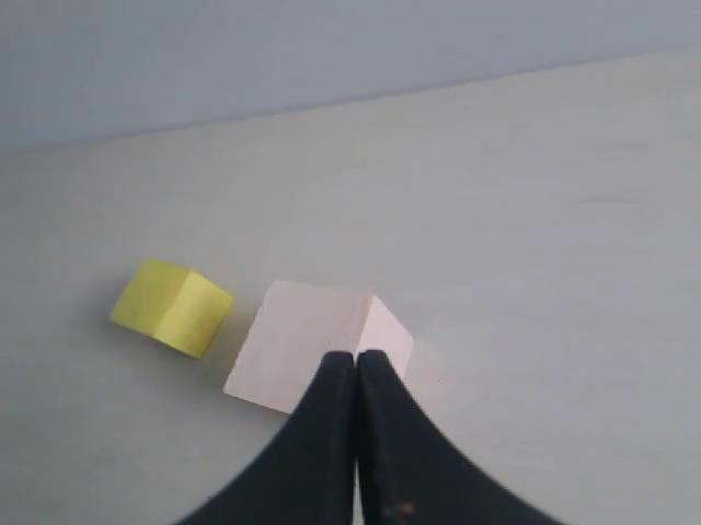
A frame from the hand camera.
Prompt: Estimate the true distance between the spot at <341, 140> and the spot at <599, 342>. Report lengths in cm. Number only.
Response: 30.2

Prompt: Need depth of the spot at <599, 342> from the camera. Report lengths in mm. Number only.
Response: 334

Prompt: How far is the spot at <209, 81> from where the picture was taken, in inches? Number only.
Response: 22.7

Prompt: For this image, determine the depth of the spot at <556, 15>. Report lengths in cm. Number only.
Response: 42.1

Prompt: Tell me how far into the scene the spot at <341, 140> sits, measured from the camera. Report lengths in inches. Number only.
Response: 20.9

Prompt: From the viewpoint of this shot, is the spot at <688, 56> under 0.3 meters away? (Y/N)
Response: N

